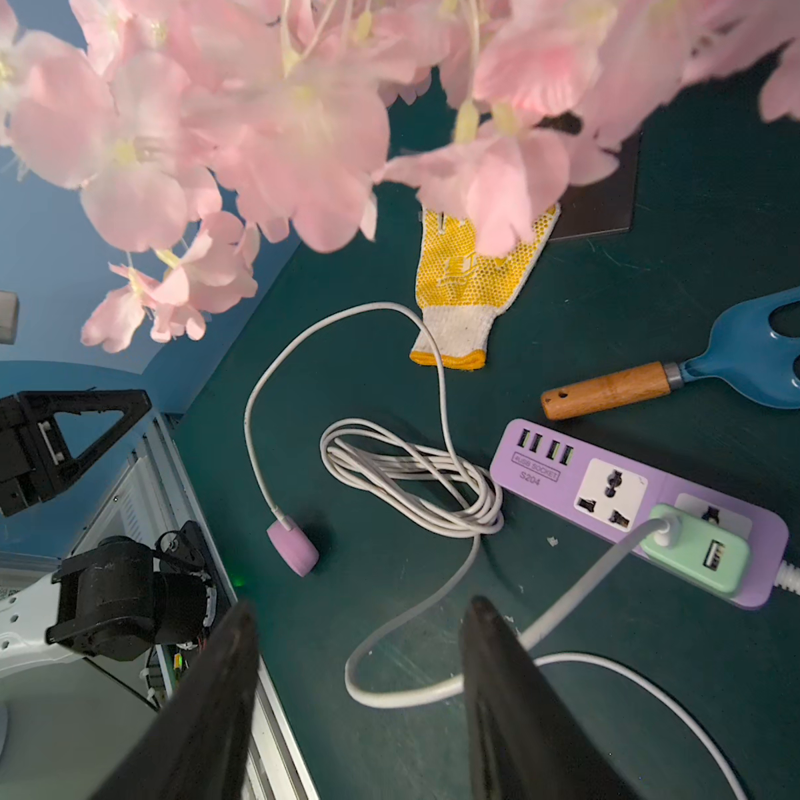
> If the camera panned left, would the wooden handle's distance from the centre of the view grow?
Yes.
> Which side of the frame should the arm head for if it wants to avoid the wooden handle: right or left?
Left.
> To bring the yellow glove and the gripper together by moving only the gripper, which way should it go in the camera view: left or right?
Right.
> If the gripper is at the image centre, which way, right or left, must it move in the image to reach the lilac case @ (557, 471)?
Right.
